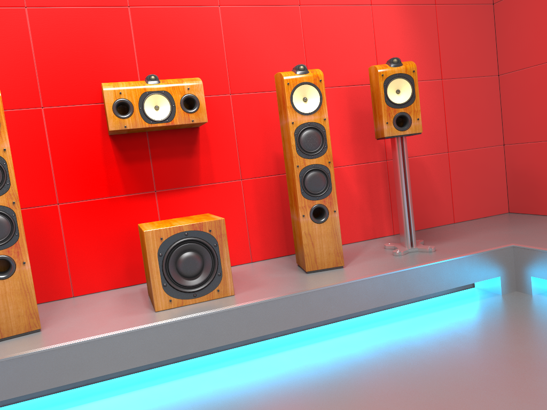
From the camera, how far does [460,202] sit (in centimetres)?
334

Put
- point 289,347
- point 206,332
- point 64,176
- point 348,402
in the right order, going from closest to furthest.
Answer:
point 348,402, point 206,332, point 289,347, point 64,176

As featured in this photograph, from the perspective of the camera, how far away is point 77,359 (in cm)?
179

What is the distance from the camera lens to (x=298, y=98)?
7.71 feet

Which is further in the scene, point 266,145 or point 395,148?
point 266,145

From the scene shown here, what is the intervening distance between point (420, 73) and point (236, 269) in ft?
5.87

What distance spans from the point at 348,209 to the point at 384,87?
0.85m

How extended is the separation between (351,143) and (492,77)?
124cm

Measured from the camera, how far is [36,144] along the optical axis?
2.42 metres

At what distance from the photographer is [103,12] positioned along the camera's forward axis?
98.3 inches

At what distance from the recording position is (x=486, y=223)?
317 centimetres

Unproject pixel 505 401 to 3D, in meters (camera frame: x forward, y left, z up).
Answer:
(1.50, -0.73, -0.62)

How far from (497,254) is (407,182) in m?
0.59

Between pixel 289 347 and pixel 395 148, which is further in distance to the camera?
pixel 395 148

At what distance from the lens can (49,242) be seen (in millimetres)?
2462

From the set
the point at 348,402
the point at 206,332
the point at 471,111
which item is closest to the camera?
the point at 348,402

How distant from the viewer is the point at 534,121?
3.18 metres

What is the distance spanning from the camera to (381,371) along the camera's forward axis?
1.80 meters

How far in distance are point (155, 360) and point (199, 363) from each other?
0.25 meters

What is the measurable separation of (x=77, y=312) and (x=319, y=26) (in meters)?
2.11

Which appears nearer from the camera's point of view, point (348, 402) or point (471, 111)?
point (348, 402)

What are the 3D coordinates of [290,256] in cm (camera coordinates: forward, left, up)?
(289, -11, -31)

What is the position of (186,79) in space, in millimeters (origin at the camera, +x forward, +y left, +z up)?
(2467, 452, 652)
